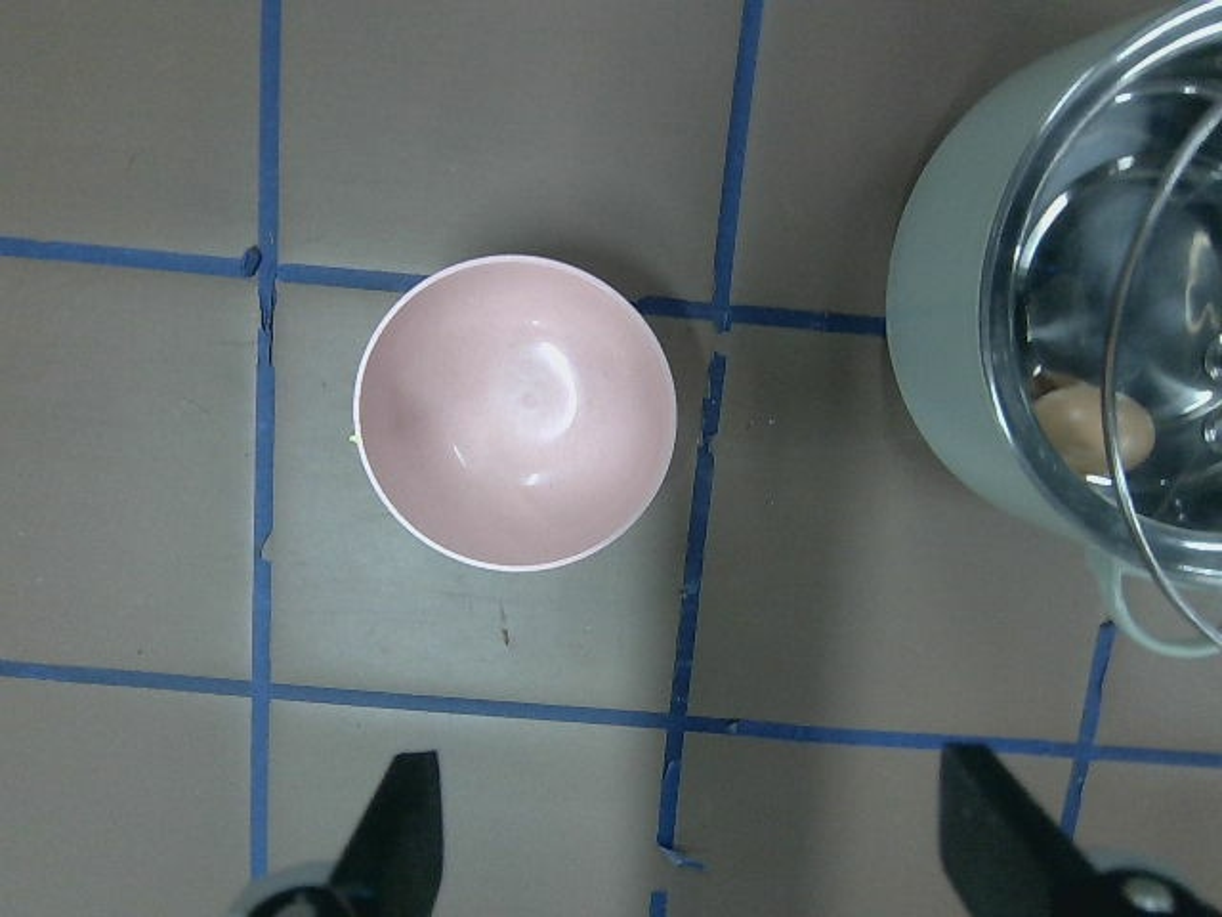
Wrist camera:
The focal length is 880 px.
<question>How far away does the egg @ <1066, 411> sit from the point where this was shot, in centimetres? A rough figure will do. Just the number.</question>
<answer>42</answer>
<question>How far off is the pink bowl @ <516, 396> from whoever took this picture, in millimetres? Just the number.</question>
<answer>467</answer>
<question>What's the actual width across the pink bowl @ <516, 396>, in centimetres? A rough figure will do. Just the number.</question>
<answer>15</answer>
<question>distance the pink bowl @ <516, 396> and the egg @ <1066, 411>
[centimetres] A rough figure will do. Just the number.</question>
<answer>27</answer>
